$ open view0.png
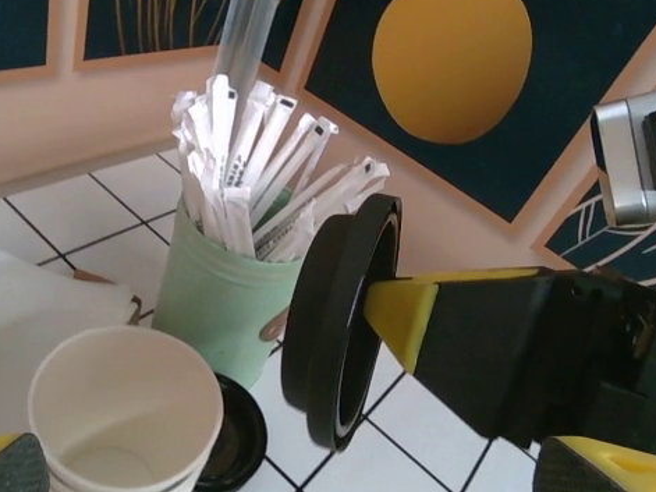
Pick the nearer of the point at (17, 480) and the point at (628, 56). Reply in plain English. The point at (17, 480) sits closer.
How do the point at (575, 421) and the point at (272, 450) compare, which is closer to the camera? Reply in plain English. The nearer one is the point at (575, 421).
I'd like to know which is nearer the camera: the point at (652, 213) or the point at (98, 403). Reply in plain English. The nearer one is the point at (652, 213).
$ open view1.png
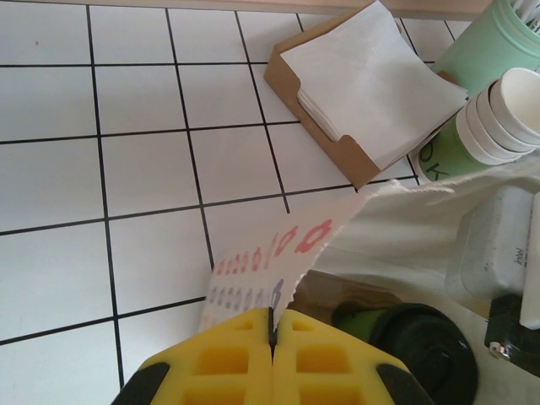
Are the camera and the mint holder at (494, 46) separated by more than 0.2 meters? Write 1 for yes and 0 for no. 1
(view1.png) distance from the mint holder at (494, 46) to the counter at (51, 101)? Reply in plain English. I'd say 0.542 meters.
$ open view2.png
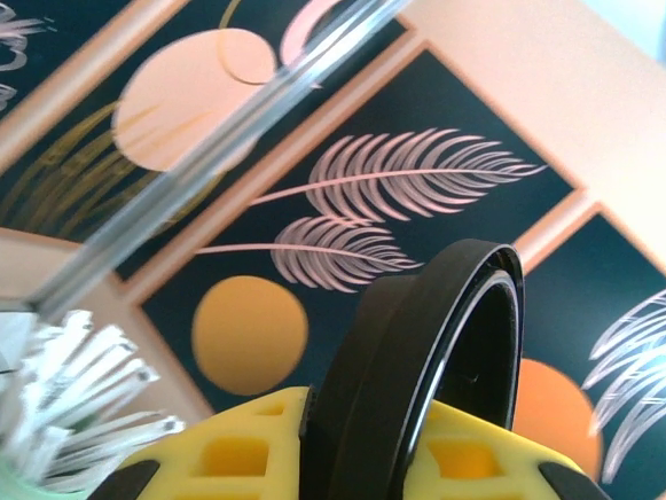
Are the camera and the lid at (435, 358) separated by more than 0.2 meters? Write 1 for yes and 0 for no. 0
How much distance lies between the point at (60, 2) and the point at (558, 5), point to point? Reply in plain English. Estimated: 0.644 meters.
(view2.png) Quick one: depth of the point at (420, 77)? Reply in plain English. The camera is 0.683 meters from the point at (420, 77).
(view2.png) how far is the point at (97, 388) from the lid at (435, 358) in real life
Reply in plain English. Straight line: 0.423 meters.
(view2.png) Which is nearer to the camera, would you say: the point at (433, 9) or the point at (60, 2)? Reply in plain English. The point at (60, 2) is nearer the lens.
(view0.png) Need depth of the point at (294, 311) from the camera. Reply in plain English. The depth is 0.169 meters.
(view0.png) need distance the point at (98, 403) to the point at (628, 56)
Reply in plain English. They're about 0.528 meters apart.
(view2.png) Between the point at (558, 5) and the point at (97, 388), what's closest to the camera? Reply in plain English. Closer: the point at (97, 388)
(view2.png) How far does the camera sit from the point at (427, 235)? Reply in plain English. The depth is 0.654 meters.
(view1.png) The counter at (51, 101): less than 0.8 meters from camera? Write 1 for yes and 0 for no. 1
